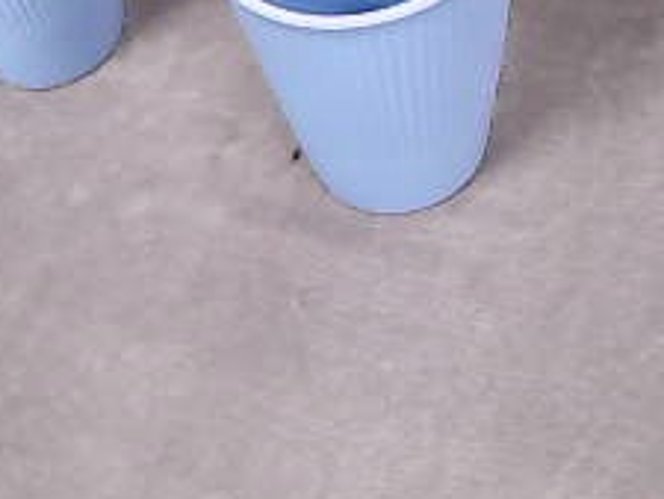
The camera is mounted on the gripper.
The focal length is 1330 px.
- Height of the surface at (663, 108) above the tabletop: 0.0 centimeters
